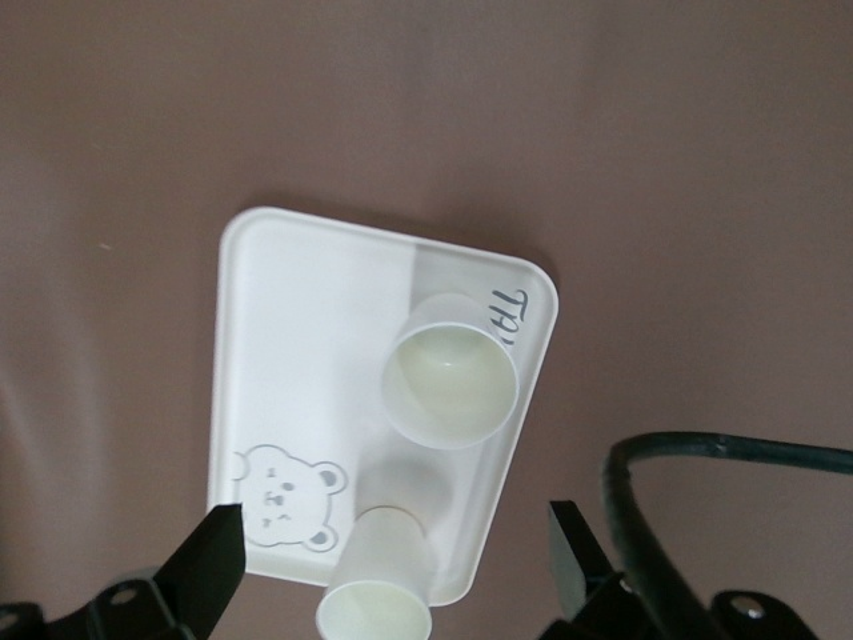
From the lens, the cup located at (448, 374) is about 35.7 cm away.
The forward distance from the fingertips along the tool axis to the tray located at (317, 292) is 18.8 cm.
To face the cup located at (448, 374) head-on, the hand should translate 2.6 cm right and 0.1 cm up.
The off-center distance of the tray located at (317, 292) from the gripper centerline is 6.2 cm left.
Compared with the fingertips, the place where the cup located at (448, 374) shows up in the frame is higher.
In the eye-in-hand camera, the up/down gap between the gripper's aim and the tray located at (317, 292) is 5.8 cm up.
